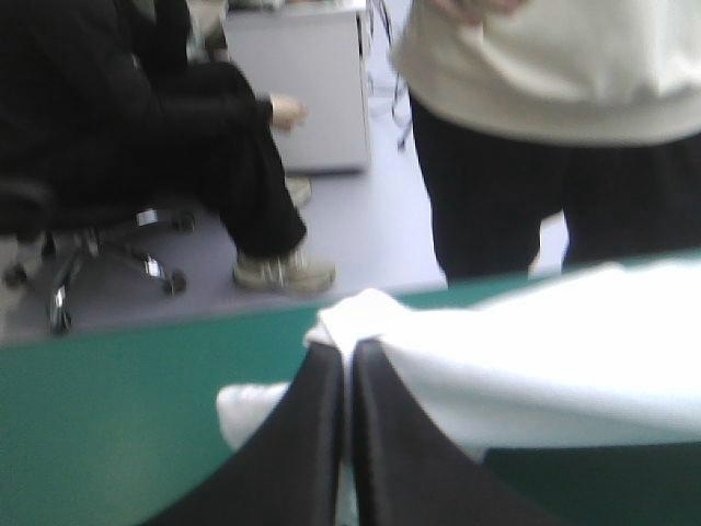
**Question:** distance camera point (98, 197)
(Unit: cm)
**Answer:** 125.6 cm, roughly.

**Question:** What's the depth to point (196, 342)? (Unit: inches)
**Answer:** Depth: 15.3 in.

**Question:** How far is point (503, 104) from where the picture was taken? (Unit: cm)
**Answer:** About 56.7 cm from the camera.

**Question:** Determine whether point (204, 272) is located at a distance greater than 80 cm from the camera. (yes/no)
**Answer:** yes

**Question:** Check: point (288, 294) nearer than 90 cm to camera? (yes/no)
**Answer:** no

